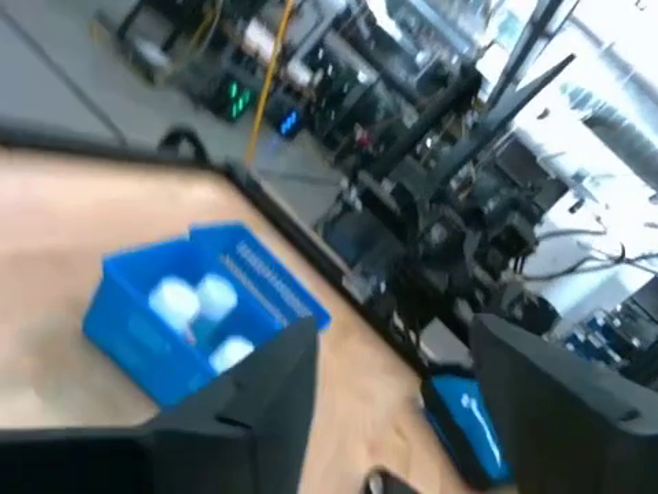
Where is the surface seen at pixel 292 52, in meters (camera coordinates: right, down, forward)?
(-0.411, -2.233, 5.146)

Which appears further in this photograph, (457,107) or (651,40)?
(651,40)

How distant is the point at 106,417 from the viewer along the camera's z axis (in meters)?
0.277

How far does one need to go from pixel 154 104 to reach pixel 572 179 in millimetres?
3858

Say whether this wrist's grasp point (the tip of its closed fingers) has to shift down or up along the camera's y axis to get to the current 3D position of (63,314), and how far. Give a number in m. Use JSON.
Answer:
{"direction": "down", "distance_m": 0.027}

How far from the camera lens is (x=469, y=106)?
1.264 meters

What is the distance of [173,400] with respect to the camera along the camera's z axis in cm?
30.5

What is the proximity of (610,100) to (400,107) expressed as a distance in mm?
2098

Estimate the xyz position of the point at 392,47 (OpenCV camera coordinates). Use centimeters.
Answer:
(71.4, -221.8, 490.4)

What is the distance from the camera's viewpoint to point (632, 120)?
3773mm

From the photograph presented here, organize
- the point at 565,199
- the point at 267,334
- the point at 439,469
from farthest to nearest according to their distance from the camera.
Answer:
the point at 565,199 > the point at 439,469 > the point at 267,334

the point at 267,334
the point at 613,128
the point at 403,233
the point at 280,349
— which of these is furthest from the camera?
the point at 613,128

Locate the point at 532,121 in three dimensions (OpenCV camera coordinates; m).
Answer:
(2.026, -1.248, 4.293)

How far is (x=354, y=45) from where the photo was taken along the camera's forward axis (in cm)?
500.5

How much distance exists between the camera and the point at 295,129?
5383mm

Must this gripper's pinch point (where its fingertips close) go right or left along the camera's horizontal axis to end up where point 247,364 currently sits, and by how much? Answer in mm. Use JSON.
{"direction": "left", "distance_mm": 31}

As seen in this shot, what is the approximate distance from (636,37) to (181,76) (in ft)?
13.236

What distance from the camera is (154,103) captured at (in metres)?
3.671

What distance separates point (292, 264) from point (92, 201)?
328 millimetres

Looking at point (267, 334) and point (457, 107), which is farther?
point (457, 107)

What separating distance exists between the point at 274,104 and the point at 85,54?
91.40 inches

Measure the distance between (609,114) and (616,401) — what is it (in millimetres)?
4695

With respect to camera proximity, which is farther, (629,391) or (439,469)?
(439,469)

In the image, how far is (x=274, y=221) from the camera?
0.777 m

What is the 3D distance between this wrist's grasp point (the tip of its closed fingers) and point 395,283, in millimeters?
674

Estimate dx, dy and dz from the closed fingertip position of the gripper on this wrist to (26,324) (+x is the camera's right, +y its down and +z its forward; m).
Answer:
(-0.207, 0.029, 0.180)

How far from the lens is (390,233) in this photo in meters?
1.184
